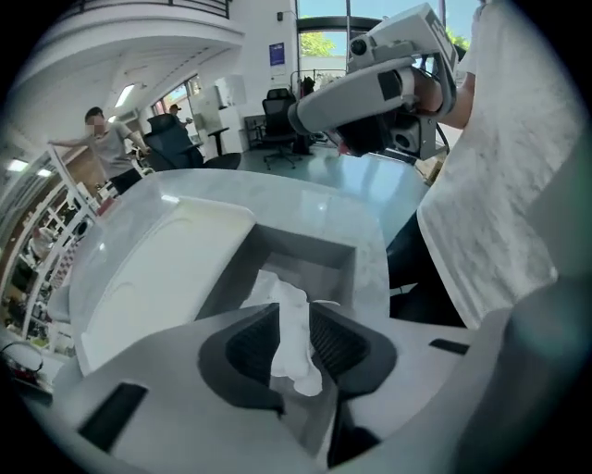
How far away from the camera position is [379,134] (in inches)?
3.79

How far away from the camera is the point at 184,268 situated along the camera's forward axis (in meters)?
0.114

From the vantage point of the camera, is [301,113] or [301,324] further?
[301,324]

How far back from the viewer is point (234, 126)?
2244 millimetres

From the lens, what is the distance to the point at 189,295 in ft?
0.324

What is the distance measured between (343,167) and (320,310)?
7.707 feet

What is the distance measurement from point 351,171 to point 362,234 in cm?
208.3

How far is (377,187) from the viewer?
1673mm

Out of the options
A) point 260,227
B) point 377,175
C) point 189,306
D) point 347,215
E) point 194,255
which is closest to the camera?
point 189,306

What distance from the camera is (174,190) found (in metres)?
0.365

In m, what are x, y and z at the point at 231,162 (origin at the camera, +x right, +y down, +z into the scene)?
(-0.586, -0.668, 1.114)

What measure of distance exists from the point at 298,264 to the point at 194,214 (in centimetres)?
15.6

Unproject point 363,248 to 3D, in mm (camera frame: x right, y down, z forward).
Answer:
(108, 20, 210)

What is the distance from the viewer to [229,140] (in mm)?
2473

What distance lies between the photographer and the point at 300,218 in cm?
25.5

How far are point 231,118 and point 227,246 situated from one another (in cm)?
330.8

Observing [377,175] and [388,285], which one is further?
[377,175]

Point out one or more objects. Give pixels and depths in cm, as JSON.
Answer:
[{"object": "grey inner tray", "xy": [314, 260], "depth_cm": 18.8}]
